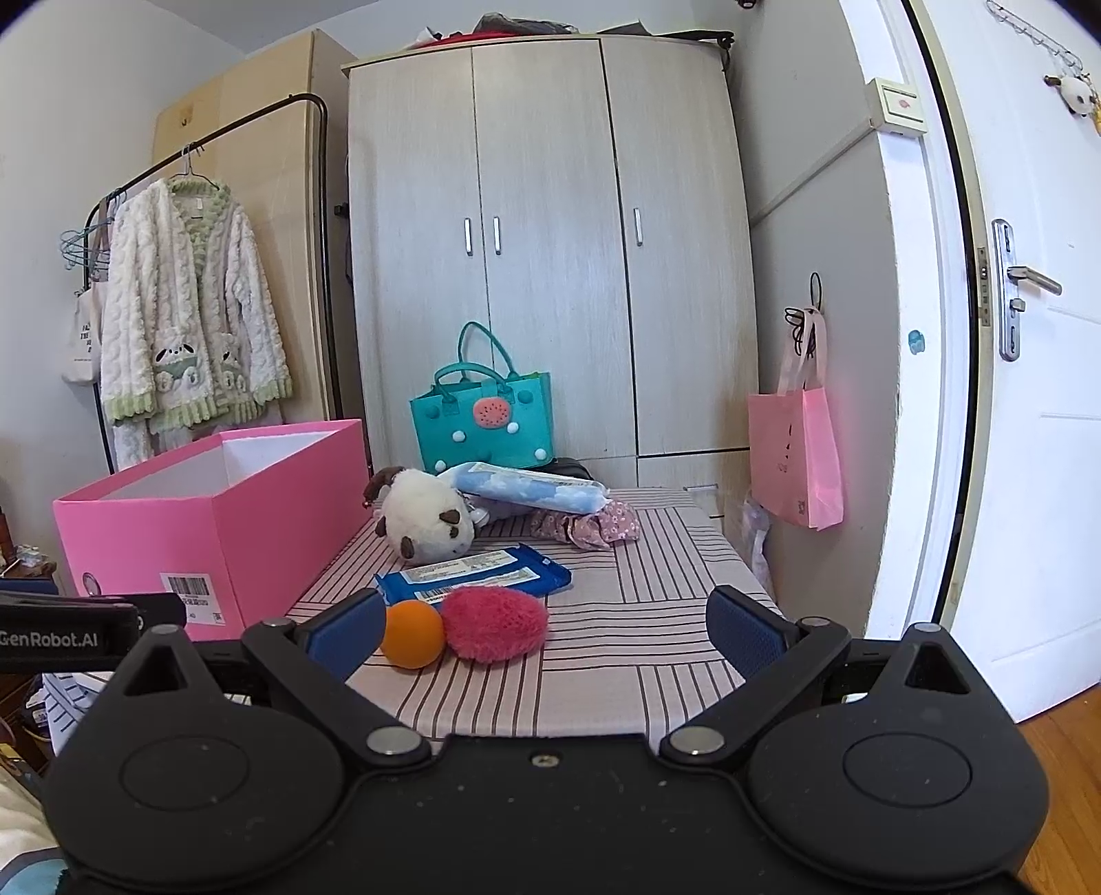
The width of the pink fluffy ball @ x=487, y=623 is 6 cm.
